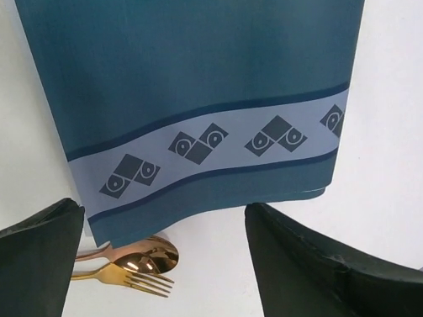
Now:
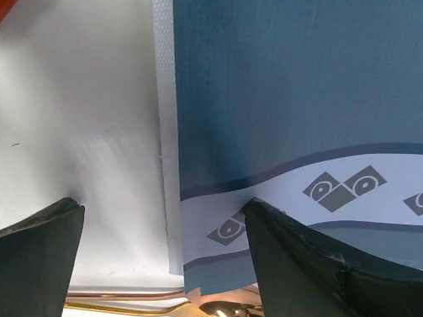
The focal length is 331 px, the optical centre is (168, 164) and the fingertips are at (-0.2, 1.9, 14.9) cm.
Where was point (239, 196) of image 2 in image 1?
[114, 154]
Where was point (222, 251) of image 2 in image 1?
[116, 204]
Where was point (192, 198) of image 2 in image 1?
[77, 158]
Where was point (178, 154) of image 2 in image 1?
[55, 124]
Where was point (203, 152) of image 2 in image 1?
[76, 120]
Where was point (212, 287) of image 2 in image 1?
[119, 240]
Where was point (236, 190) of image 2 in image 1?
[110, 149]
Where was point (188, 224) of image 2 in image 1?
[81, 181]
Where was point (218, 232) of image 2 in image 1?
[107, 187]
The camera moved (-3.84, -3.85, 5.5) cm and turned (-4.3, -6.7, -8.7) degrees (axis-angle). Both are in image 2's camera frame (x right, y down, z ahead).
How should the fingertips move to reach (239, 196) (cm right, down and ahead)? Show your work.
Match in image 1: (114, 154)
Lens distortion: small
Corrected for the turn = (114, 154) rotated by (4.3, 6.7, 8.7) degrees = (157, 124)
Disparity in x = 157 - 239 = -82 px
Pixels from centre = 157 - 168 = -11 px
Depth = (focal length * move right - pixels from centre * move ahead) / disparity = (331 * (-3.84) - (-11) * 5.5) / (-82) = (-1271.04 - (-60.5)) / (-82) = -1210.54 / (-82) = 14.8 cm
Right of the camera = (x - centre x) * depth / focal length = (239 - 168) * 14.8 / 331 = 3.2 cm
Down from the camera = (y - centre y) * depth / focal length = (196 - 164) * 14.8 / 331 = 1.4 cm
Offset = (right, down, depth) - fingertips = (3.2, 1.4, 14.8) - (-0.2, 1.9, 14.9) = (3.4, -0.5, -0.1) cm
Between the fingers? maybe
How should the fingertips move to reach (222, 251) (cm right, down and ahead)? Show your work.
Match in image 1: (116, 204)
Lens distortion: small
Corrected for the turn = (116, 204) rotated by (4.3, 6.7, 8.7) degrees = (152, 173)
Disparity in y = 173 - 251 = -78 px
Pixels from centre = 173 - 164 = 9 px
Depth = (focal length * move down - pixels from centre * move ahead) / disparity = (331 * (-3.85) - 9 * 5.5) / (-78) = (-1274.35 - 49.5) / (-78) = -1323.85 / (-78) = 17.0 cm
Right of the camera = (x - centre x) * depth / focal length = (222 - 168) * 17.0 / 331 = 2.8 cm
Down from the camera = (y - centre y) * depth / focal length = (251 - 164) * 17.0 / 331 = 4.5 cm
Offset = (right, down, depth) - fingertips = (2.8, 4.5, 17.0) - (-0.2, 1.9, 14.9) = (3.0, 2.6, 2.1) cm
Between the fingers? no
